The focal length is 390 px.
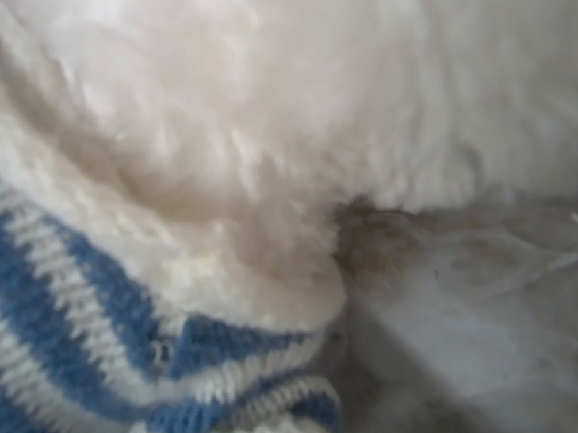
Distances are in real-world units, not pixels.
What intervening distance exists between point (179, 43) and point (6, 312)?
0.050m

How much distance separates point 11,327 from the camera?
6.0 centimetres

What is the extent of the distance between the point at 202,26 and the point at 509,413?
0.320 ft

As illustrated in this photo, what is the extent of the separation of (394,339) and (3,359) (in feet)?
0.285

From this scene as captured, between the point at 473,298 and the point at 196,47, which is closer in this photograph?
the point at 196,47

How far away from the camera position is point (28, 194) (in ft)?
0.181

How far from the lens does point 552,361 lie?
96mm

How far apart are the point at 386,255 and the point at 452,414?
36 mm

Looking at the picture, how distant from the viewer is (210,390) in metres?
0.070

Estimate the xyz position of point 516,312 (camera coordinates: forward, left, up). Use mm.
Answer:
(100, -51, -20)

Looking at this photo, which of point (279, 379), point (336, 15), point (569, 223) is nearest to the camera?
point (336, 15)

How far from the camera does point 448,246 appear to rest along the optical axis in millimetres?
109

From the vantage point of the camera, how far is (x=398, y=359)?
0.346 ft

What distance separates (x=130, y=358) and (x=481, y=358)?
7.8cm

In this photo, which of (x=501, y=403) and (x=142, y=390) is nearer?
(x=142, y=390)

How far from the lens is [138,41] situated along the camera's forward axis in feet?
0.187

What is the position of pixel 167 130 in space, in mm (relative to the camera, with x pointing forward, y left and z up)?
(59, 20, 13)

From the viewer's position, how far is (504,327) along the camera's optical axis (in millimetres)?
100

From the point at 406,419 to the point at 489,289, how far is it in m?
0.035

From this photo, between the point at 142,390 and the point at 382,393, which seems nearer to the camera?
the point at 142,390

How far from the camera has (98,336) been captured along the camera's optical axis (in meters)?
0.066

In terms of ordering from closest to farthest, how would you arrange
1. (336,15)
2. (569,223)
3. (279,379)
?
(336,15) < (279,379) < (569,223)

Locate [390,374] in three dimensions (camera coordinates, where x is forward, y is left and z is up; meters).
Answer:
(0.105, -0.024, -0.036)
